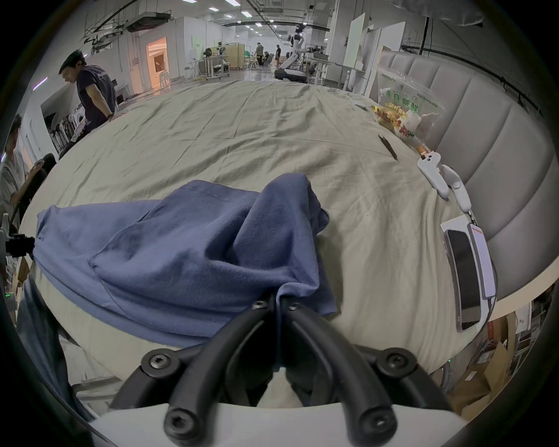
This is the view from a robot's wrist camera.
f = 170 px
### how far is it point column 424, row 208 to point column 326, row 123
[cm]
27.4 cm.

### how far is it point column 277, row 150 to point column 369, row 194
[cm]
15.2 cm.

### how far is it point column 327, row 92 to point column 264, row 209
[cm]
80.9 cm.

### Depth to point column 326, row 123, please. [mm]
328 mm.

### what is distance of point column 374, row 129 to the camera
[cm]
36.1 cm.

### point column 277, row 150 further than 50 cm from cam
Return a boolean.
False

